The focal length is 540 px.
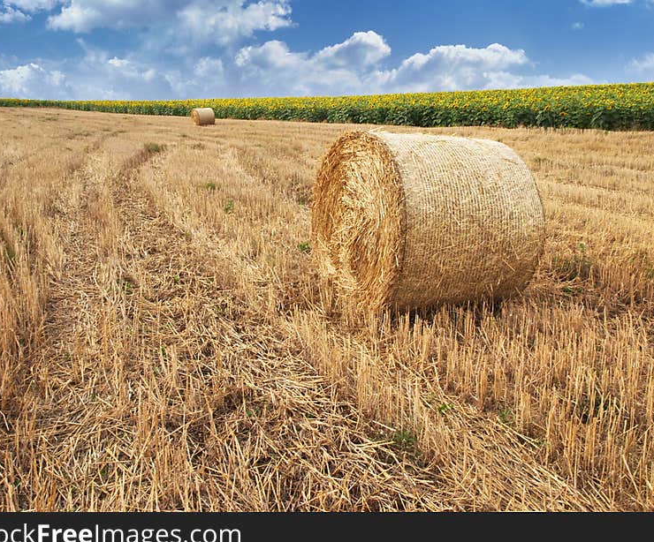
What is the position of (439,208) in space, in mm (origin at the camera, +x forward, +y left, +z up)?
(4635, -972, 538)

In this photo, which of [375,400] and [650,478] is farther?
[375,400]

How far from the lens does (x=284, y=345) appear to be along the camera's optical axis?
4.46m

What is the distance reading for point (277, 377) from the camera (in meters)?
3.96

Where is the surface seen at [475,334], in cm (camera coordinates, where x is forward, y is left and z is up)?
(466, -128, -55)

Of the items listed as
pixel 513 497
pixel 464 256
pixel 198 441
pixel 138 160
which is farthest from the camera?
pixel 138 160

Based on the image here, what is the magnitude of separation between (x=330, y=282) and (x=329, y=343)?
1518mm

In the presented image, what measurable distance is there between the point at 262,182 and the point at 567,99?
17969 mm

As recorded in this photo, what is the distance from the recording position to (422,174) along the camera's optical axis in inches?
184

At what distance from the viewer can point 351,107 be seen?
34.8m

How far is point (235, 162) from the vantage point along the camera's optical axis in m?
13.9

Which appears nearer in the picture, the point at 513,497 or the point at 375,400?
the point at 513,497

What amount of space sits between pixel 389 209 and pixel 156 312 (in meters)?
2.34

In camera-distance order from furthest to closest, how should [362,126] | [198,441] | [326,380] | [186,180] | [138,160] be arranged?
[362,126] → [138,160] → [186,180] → [326,380] → [198,441]

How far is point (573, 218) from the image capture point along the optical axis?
323 inches

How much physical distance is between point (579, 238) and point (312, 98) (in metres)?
42.6

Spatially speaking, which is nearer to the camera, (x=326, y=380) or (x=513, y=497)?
(x=513, y=497)

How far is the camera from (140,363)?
13.7 ft

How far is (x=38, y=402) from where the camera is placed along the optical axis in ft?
12.1

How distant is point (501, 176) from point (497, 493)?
10.1 feet

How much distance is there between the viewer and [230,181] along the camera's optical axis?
36.0 ft

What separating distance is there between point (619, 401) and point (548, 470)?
0.99m

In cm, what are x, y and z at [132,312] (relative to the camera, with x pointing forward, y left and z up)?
(512, 180, -38)
